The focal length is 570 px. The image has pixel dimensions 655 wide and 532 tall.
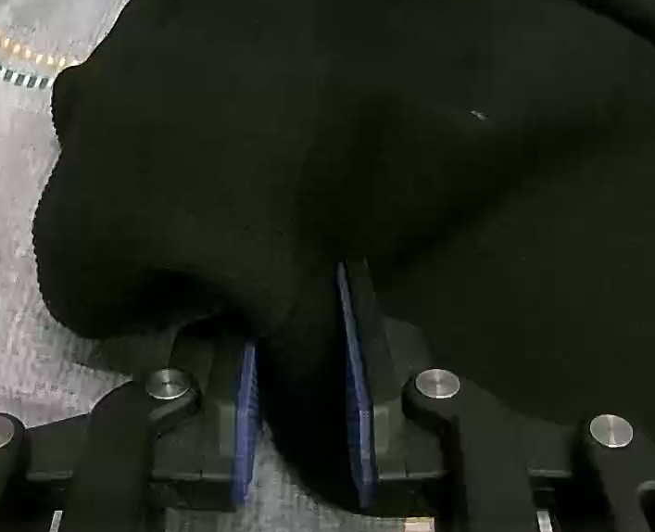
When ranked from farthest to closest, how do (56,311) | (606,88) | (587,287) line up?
(606,88) → (587,287) → (56,311)

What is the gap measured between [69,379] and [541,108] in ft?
0.484

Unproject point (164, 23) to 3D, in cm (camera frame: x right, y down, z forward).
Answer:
(-4.7, -6.8, 14.7)

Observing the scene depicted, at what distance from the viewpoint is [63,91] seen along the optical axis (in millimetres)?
137

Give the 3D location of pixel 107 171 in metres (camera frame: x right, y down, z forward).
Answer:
(-0.041, -0.017, 0.100)

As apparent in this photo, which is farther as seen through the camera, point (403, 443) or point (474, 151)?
point (474, 151)

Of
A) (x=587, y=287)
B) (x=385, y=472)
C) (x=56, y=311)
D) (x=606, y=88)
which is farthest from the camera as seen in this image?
(x=606, y=88)

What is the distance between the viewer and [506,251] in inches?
5.77

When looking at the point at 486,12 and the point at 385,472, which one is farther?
the point at 486,12

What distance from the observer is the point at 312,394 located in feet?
0.346

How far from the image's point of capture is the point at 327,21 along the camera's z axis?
15.9 cm

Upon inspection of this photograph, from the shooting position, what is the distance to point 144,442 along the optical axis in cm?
7.2

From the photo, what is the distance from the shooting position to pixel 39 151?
0.451 ft

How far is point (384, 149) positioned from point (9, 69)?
113 millimetres

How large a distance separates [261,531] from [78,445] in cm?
5.4

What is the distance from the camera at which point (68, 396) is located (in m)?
0.114

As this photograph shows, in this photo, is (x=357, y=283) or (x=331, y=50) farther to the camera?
(x=331, y=50)

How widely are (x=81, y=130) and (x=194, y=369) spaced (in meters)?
0.057

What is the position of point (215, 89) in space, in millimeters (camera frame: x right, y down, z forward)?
(-26, -40, 125)

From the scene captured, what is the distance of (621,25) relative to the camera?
0.210 m

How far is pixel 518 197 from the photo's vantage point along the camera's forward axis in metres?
0.154

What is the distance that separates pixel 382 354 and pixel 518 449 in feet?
0.091

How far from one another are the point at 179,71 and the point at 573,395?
126 mm
